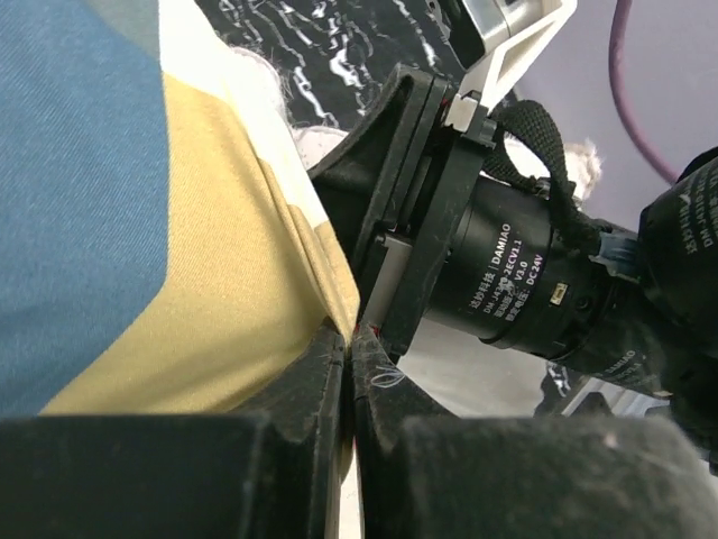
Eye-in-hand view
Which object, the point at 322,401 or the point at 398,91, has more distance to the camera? point at 398,91
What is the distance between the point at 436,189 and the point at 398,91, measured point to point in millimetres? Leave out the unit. 34
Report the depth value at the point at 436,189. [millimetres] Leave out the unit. 145
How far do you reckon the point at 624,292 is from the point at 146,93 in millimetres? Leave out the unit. 160
